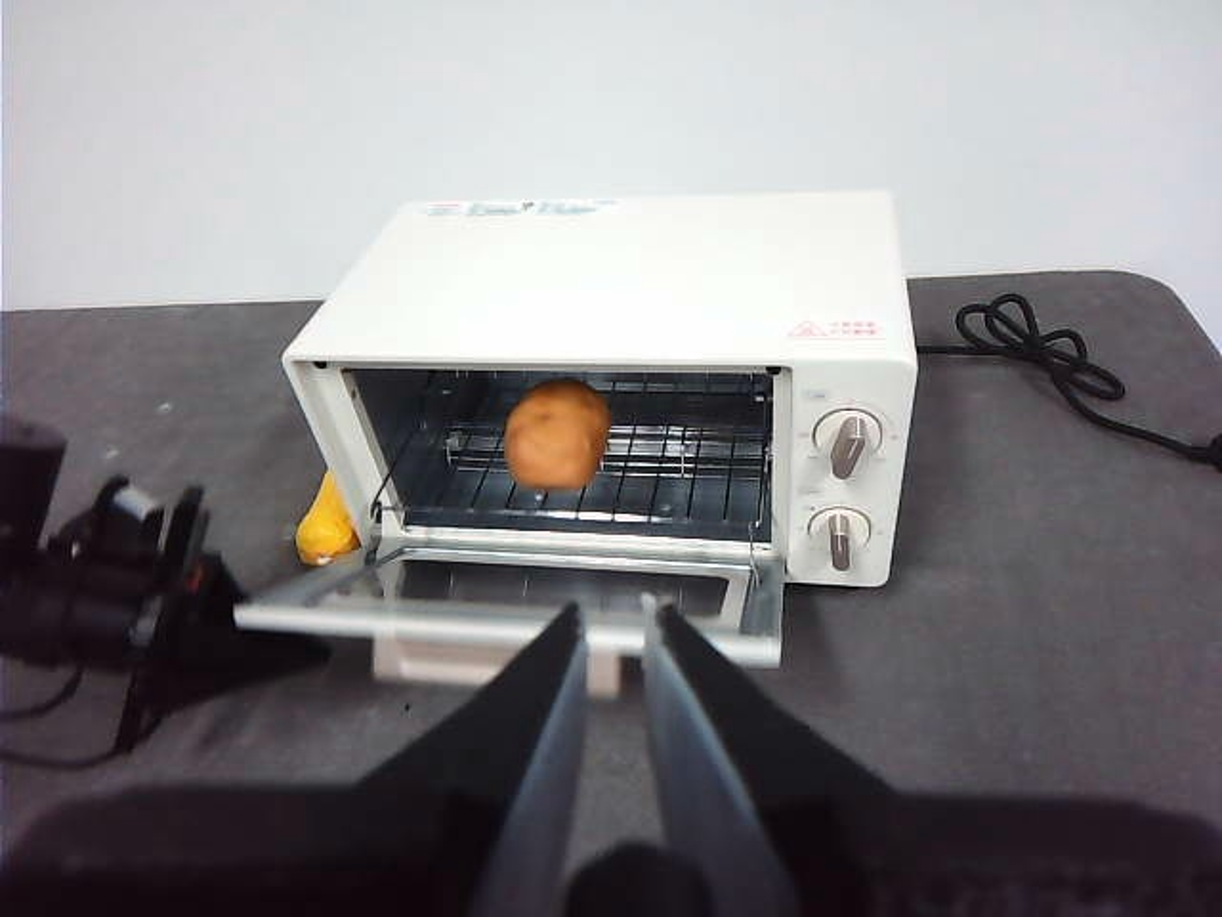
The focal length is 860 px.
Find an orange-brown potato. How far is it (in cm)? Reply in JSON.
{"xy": [558, 428], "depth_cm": 52.2}
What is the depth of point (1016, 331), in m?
0.755
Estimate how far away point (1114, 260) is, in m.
0.873
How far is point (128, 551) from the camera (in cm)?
45.5
